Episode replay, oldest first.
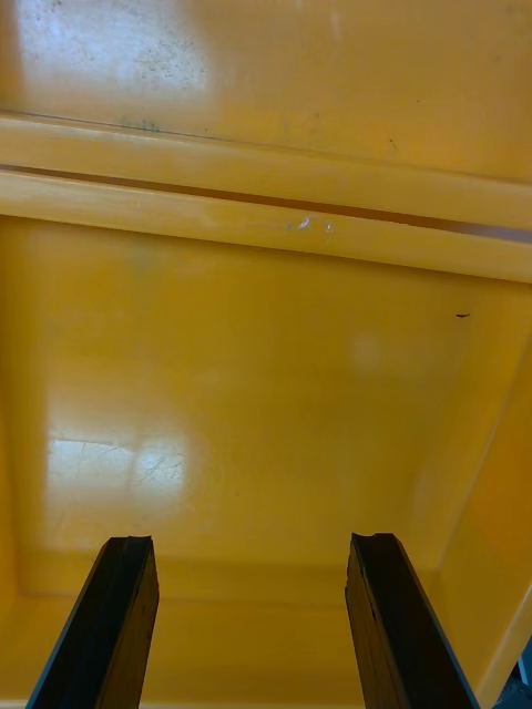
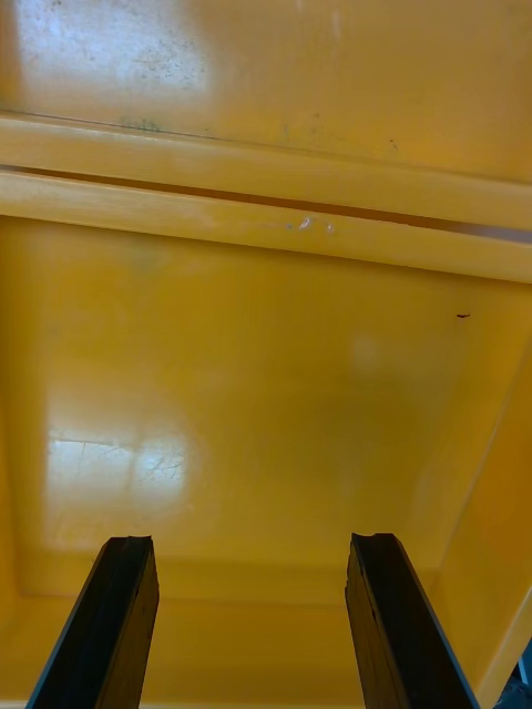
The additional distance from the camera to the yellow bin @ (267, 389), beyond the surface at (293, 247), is 9.5 centimetres.
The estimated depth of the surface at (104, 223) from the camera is 15.5 centimetres.
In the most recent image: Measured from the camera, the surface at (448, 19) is 19.1 centimetres away.
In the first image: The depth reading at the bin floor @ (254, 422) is 26.4 centimetres.
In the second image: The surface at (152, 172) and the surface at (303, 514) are 23.5 centimetres apart.
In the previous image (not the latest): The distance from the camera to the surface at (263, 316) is 23.9 centimetres.
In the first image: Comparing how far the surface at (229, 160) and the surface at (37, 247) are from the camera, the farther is the surface at (37, 247).
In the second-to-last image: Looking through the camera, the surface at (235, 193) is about 15.3 centimetres away.
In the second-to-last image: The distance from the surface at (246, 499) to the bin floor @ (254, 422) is 5.8 centimetres.
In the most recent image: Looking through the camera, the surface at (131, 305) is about 23.3 centimetres away.
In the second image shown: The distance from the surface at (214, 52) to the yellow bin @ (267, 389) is 17.0 centimetres.
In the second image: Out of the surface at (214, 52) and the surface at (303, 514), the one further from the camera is the surface at (303, 514).
